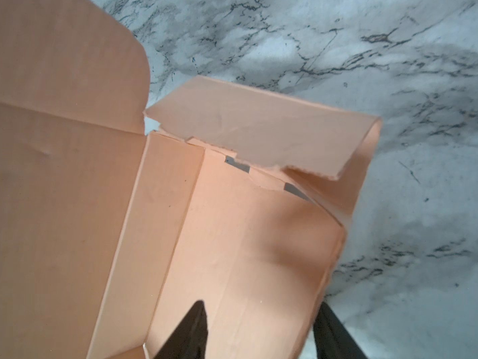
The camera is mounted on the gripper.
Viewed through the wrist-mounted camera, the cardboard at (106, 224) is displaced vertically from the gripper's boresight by 0.021 metres up.
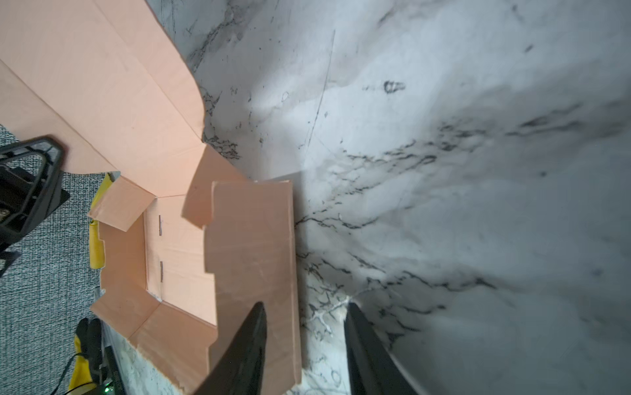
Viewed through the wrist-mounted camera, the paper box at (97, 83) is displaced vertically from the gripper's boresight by 0.083 metres up.
